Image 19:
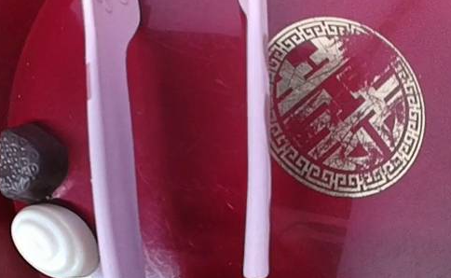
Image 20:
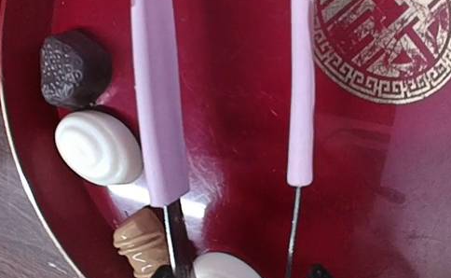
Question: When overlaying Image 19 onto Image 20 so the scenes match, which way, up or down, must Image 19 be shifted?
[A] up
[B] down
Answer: A

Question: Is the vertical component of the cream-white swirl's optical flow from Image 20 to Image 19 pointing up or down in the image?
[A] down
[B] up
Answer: A

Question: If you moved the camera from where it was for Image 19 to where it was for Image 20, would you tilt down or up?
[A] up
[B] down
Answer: B

